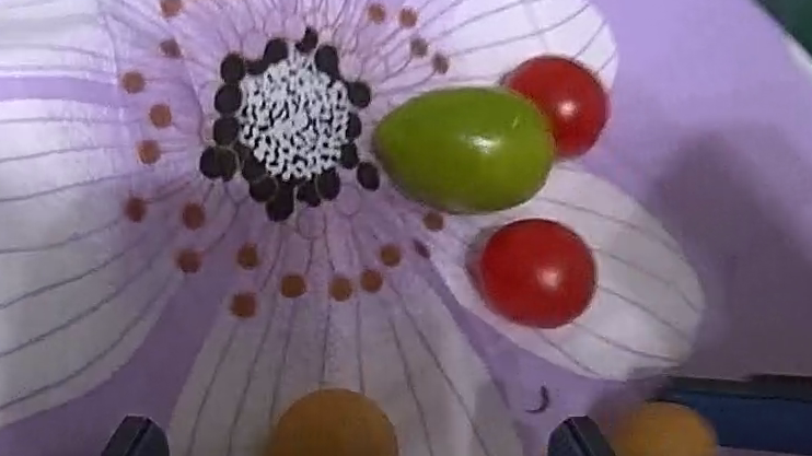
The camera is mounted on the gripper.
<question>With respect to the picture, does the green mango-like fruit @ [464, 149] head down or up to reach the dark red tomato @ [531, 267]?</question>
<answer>down</answer>
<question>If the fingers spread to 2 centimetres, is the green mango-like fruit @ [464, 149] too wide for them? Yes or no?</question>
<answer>yes</answer>
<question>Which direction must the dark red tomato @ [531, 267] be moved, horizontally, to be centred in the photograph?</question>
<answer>left</answer>
